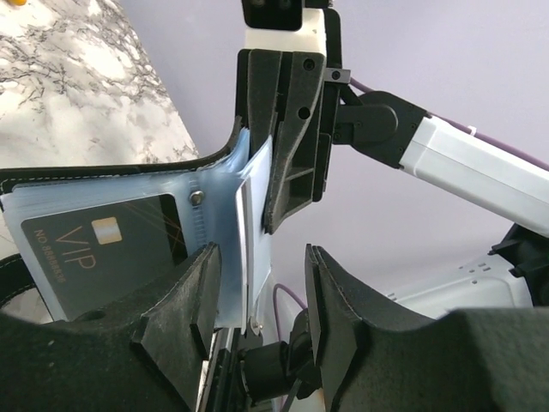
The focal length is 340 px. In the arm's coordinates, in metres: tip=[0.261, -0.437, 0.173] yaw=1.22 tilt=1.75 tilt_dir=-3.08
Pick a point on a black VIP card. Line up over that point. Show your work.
Black VIP card: pixel (101, 252)
Going straight down, the gripper lands at: (243, 260)
Gap right in the picture ≈ -0.034 m
Gap up in the picture ≈ -0.015 m, ignoring height (the point only appears above the landing spot because of the viewpoint)
Picture right, in the arm's axes = (cos(yaw), sin(yaw)) = (cos(1.22), sin(1.22)) = (0.344, 0.939)
Picture up, in the arm's axes = (-sin(yaw), cos(yaw)) = (-0.939, 0.344)
Move = gap right × picture right + gap up × picture up = -0.034 × (0.344, 0.939) + (-0.015) × (-0.939, 0.344) = (0.002, -0.037) m
Goal = tip + move = (0.261, -0.437) + (0.002, -0.037) = (0.263, -0.474) m
Distance to move = √(0.002² + (-0.037)²) = 0.037 m
Lined up to begin with (within 0.02 m)? 0.037 ≥ 0.02, so no
